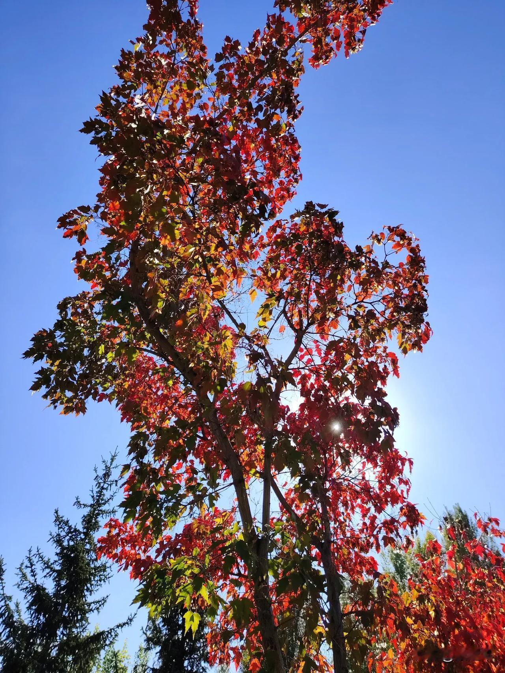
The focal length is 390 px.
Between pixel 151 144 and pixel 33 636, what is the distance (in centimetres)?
1345

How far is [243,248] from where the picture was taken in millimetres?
4332

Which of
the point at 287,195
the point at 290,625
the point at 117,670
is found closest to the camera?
the point at 290,625

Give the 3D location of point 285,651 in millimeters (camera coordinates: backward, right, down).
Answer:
(-3195, 268, 2590)

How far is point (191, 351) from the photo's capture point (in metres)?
3.57

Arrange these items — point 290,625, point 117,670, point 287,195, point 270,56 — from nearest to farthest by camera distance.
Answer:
point 290,625 → point 270,56 → point 287,195 → point 117,670

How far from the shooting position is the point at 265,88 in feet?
13.3

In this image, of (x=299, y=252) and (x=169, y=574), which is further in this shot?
(x=299, y=252)

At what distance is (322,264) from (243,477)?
240 centimetres

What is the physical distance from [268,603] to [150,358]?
325 cm

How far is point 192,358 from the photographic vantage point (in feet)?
12.0

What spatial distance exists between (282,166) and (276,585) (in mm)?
4235

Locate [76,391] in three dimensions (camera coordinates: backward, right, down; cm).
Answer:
(-434, -196, 61)

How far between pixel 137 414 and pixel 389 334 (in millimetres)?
2954

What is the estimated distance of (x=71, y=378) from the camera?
13.7ft

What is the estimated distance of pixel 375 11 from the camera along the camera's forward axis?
14.2ft

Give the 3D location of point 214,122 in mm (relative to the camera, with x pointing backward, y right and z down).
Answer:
(-3500, -346, -1924)

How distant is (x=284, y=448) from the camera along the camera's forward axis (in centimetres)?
303

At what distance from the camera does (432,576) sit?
5.45 m

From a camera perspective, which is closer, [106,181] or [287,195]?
[106,181]

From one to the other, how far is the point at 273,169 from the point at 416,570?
1961cm

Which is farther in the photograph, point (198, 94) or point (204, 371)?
point (198, 94)

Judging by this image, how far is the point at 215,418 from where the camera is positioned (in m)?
3.58
